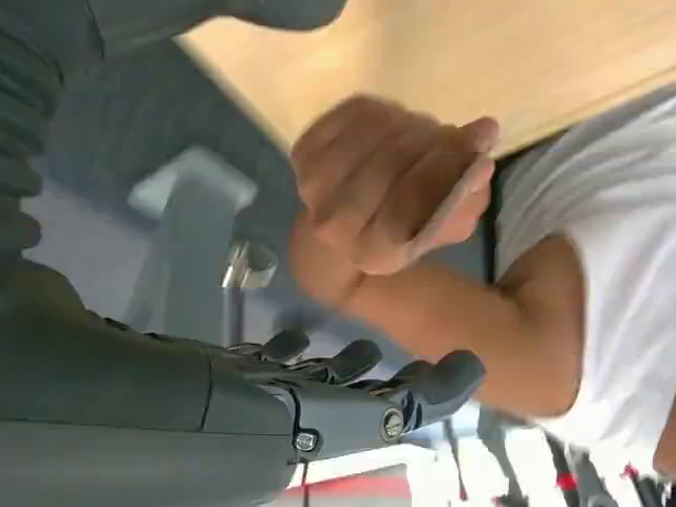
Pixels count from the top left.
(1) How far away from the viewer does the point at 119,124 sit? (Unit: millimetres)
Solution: 1303 millimetres
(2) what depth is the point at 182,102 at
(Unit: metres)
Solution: 1.273 metres
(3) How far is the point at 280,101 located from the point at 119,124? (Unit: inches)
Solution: 42.9 inches
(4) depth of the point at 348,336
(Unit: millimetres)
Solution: 2870 millimetres
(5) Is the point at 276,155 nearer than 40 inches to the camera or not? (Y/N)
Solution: N
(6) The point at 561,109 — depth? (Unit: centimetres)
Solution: 44.7 centimetres
